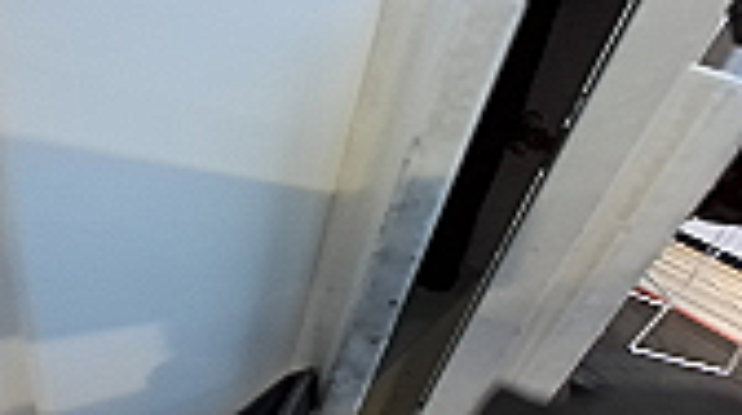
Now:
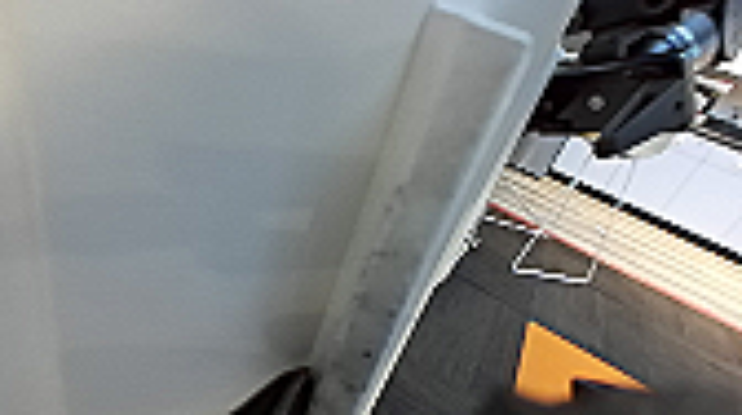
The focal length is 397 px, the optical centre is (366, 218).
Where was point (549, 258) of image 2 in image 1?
[680, 340]
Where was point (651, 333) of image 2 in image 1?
out of view
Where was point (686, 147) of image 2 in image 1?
out of view
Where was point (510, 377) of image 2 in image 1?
out of view
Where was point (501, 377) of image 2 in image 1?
out of view
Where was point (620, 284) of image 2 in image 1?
out of view
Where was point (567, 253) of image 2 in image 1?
[701, 335]
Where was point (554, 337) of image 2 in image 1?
out of view
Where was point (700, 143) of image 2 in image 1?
out of view
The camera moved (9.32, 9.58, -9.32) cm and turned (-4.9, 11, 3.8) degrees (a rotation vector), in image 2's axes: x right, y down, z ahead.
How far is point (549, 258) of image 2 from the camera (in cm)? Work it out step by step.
In image 1: (680, 340)
Lens distortion: small
With the camera's turn undone = (680, 340) rotated by (4.9, -11, -3.8) degrees = (572, 276)
Disparity in x = 572 − 549 = 23 px
Pixels from centre = 572 − 366 = 206 px
Depth = (focal length × move right − pixels from centre × move ahead) / disparity = (397 × 9.32 − 206 × (-9.32)) / 23 = (3700.04 − (-1919.92)) / 23 = 5619.96 / 23 = 244.3 cm
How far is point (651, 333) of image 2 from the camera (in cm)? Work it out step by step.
In image 1: out of view, so can't triangulate
Depth ≈ 208.2 cm
